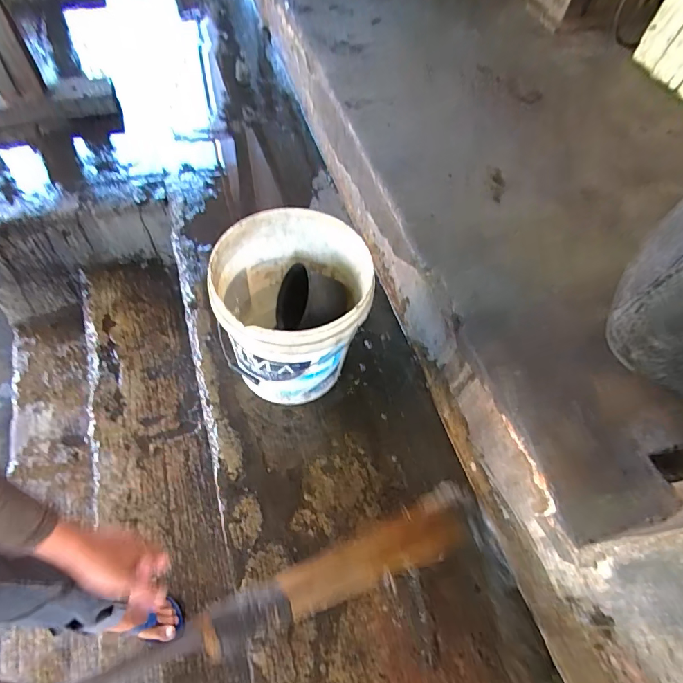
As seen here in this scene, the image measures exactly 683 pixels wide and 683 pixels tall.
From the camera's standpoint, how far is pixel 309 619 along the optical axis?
0.719m

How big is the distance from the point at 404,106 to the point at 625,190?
587 millimetres

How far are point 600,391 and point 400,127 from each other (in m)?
0.803

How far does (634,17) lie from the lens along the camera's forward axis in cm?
152.4

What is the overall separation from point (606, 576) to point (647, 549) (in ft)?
0.319

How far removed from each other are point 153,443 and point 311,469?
505mm

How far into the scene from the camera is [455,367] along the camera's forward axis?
2.955 ft

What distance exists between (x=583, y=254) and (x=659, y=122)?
25.20 inches

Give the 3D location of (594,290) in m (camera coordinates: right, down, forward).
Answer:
(0.492, -0.088, 0.921)

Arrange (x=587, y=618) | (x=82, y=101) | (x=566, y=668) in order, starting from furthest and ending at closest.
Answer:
(x=82, y=101) → (x=566, y=668) → (x=587, y=618)

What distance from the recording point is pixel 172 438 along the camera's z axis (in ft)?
3.608

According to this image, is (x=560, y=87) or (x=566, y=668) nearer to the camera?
(x=566, y=668)

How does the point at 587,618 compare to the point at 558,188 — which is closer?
the point at 587,618

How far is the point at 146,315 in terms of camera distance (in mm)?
1340

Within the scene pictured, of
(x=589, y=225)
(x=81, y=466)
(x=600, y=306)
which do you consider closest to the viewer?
(x=600, y=306)

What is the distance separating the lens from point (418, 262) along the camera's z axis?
0.967m

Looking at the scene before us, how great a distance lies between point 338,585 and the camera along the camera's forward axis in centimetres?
67.2

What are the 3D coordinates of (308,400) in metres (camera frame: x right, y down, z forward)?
(-0.084, 0.144, 0.966)

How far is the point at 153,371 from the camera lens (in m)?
1.215

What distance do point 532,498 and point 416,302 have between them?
49.2cm

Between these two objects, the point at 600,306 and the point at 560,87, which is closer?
the point at 600,306

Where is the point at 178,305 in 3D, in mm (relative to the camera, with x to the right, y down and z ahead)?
(-542, -110, 1343)

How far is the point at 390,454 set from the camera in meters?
0.932
